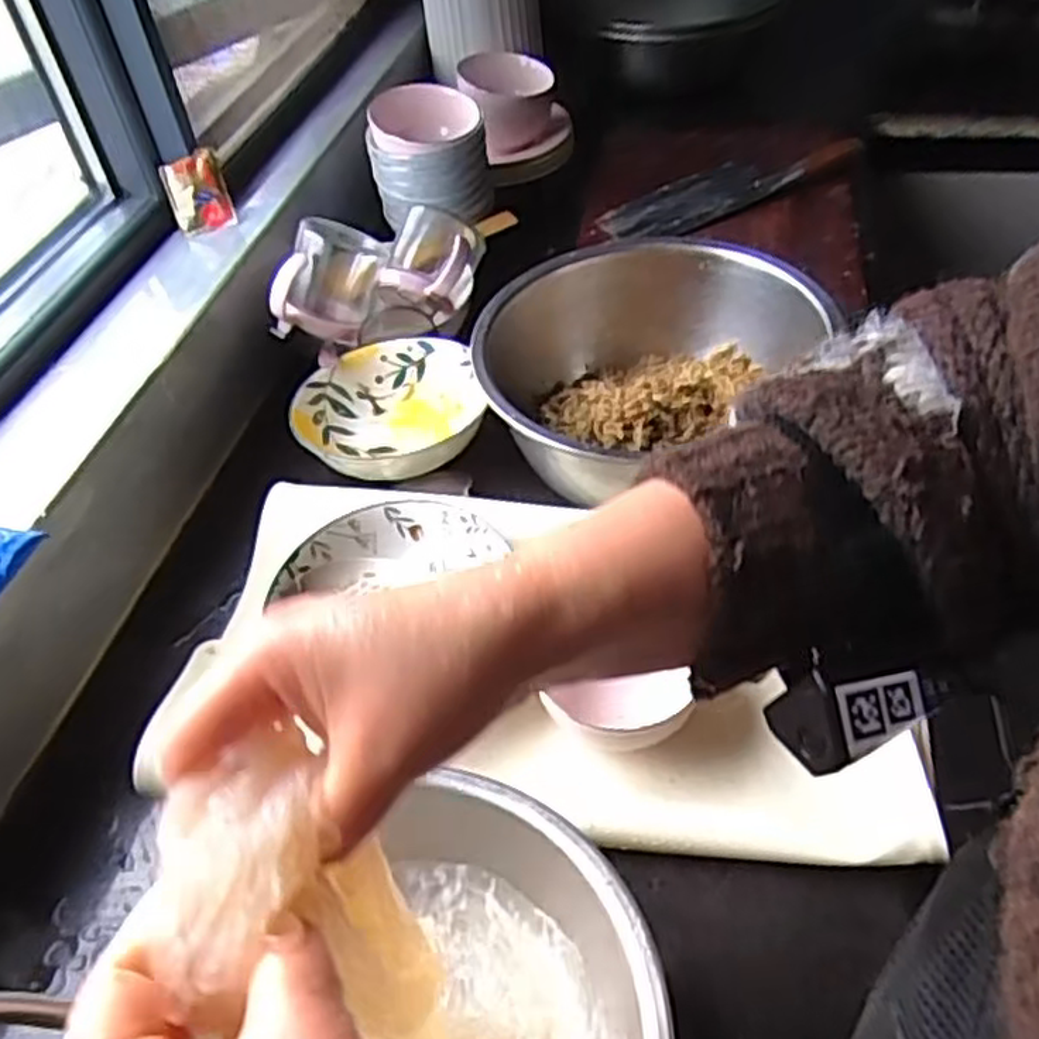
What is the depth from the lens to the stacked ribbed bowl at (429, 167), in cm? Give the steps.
Edge pixels: (395, 86), (395, 234)
Real span parallel to the image plane ≈ 16.1 cm
Span in pixels = 234 − 86 = 148 px
Focal length ≈ 910 px
Distance = focal length × real span / span in pixels = 910 × 16.1 / 148 = 99.0 cm
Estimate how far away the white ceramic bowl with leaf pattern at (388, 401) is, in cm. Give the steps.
Edge pixels: (288, 409), (487, 409)
Real span parallel to the image plane ≈ 18.2 cm
Span in pixels = 487 − 288 = 199 px
Distance = focal length × real span / span in pixels = 910 × 18.2 / 199 = 83.2 cm
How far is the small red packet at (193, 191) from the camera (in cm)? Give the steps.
Edge pixels: (184, 156), (212, 231)
Real span parallel to the image plane ≈ 7.9 cm
Span in pixels = √((212 − 184)² + (231 − 156)²) = 80 px
Distance = focal length × real span / span in pixels = 910 × 7.9 / 80 = 89.9 cm
